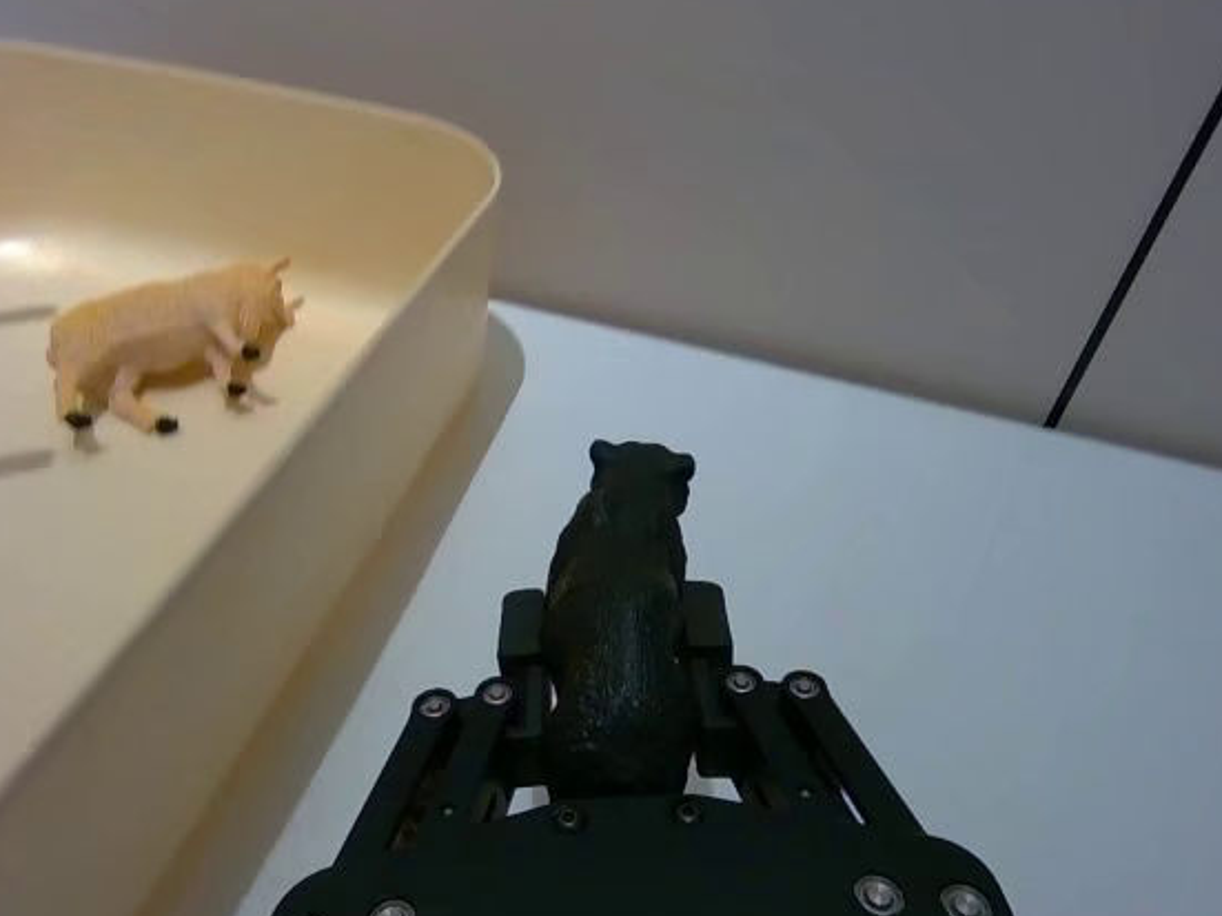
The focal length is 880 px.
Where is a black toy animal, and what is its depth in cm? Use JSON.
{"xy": [622, 733], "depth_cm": 14.5}
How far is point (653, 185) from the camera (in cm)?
32.6
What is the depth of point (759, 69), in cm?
28.9
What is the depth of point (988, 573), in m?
0.28
